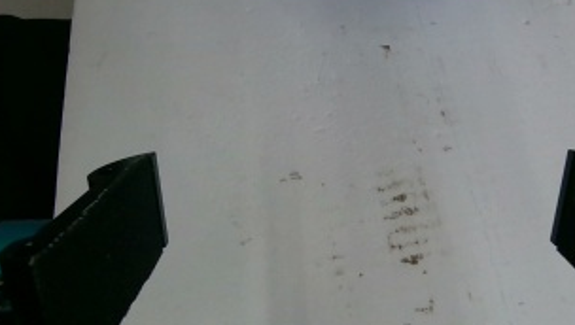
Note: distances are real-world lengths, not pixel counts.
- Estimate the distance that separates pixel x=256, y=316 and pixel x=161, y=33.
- 0.230 m
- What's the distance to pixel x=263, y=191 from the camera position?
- 0.300 m
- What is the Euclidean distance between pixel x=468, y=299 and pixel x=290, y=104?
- 0.194 m
